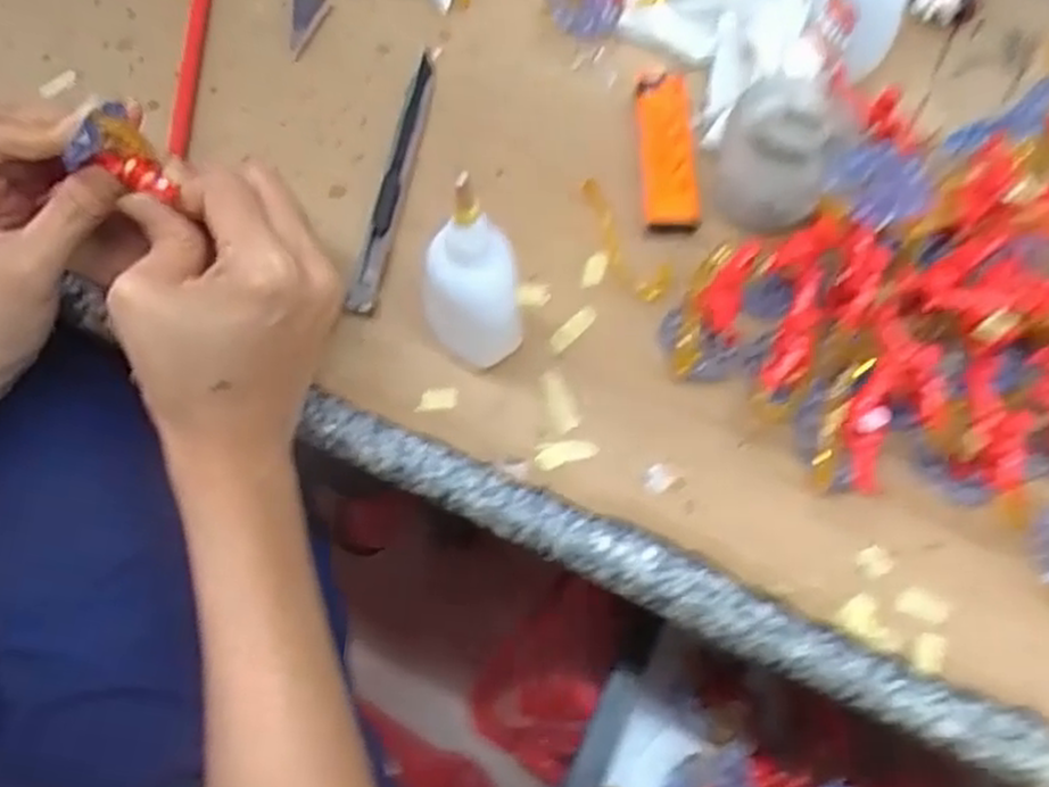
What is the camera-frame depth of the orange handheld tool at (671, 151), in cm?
38.8
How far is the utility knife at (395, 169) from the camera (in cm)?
39.3
